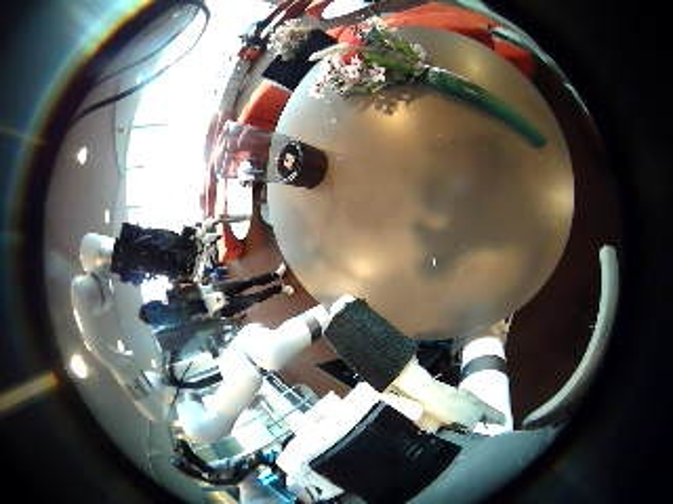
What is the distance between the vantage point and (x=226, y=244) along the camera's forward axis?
2.623 metres

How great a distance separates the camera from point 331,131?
372mm

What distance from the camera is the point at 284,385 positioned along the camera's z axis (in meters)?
2.903

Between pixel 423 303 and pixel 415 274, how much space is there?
0.213 feet

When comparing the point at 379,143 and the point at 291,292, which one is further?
the point at 291,292

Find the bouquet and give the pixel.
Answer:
(411, 76)

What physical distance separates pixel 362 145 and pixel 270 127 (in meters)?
1.491

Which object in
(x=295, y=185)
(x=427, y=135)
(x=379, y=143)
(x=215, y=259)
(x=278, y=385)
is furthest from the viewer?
(x=215, y=259)

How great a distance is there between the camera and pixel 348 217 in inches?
14.94

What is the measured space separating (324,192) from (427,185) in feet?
0.844

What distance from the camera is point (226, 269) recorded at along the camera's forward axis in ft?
13.975

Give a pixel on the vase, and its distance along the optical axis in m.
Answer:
(299,162), 0.337 m

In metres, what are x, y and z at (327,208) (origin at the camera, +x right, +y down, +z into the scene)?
(-0.010, -0.105, 0.418)

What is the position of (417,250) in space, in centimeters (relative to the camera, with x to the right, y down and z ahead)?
(16.8, 0.5, 28.4)

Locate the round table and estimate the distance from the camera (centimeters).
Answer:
(453, 232), 23.7 centimeters

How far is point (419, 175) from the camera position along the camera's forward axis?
25.9cm

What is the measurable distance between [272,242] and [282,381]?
3464mm

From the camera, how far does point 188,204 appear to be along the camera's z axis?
137.48 inches

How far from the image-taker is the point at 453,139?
0.202 metres

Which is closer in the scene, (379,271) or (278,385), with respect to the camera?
(379,271)
